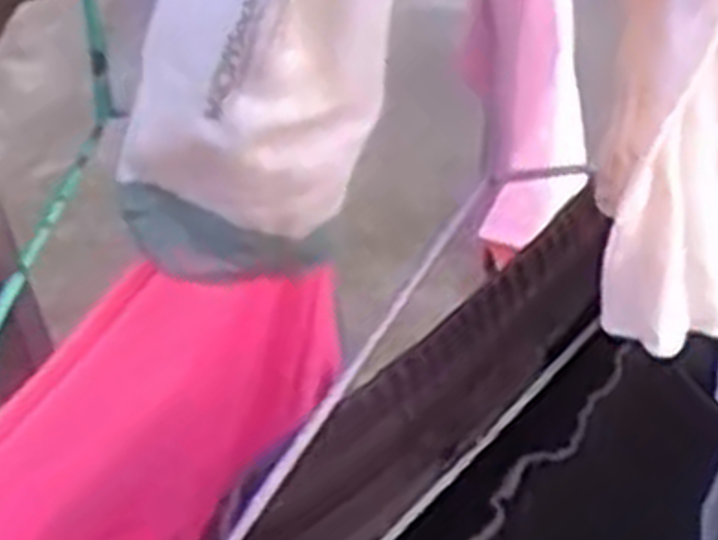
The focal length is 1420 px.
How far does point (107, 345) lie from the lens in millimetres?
474

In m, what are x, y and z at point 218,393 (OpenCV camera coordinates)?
(-0.056, 0.049, 0.574)

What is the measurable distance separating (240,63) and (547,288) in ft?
0.59

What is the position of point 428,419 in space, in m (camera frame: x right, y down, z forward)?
(0.023, 0.050, 0.483)

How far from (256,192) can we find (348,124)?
0.04m

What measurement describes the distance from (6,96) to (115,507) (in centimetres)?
15.1

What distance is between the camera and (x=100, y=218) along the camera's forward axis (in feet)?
1.45

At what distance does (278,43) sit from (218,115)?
0.03 metres

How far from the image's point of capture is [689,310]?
444mm

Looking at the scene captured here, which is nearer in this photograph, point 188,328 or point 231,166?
point 231,166

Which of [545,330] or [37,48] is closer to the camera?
[37,48]

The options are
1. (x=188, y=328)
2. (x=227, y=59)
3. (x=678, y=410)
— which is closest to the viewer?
(x=227, y=59)

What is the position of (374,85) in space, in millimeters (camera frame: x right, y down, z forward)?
(5, -56, 431)

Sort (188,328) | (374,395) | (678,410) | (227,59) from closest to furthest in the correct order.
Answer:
(227,59)
(374,395)
(188,328)
(678,410)

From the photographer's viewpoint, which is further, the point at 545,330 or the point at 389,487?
the point at 545,330

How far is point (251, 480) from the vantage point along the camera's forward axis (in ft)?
1.29

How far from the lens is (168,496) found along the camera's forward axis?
0.54m

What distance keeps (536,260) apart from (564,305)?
27 mm

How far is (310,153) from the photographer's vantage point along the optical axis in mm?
431

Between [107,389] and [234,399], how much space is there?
0.413ft

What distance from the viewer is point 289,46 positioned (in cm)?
41.0

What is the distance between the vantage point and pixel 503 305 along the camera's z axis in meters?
0.51

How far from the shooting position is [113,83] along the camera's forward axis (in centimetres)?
45.0
